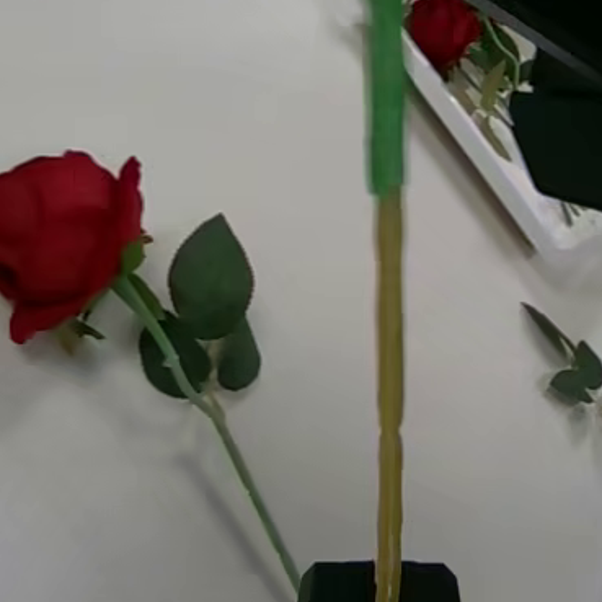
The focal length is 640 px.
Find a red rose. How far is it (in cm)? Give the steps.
Position in the image: (57, 237)
Edge pixels: (69, 152), (69, 317)
Size in the image = 317 - 152 = 165 px
Real size ≈ 7.3 cm
Depth = focal length * real size / size in the image = 640 * 7.3 / 165 = 28.3 cm
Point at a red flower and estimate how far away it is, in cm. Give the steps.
Position in the image: (444, 26)
Edge pixels: (417, 2), (466, 50)
Size in the image = sqrt((466 - 417)^2 + (50 - 2)^2) = 69 px
Real size ≈ 7.1 cm
Depth = focal length * real size / size in the image = 640 * 7.1 / 69 = 65.9 cm
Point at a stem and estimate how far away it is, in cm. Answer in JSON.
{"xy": [209, 408], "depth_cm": 31.4}
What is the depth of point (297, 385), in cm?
38.6
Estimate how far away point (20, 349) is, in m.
0.294
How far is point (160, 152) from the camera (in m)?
0.410
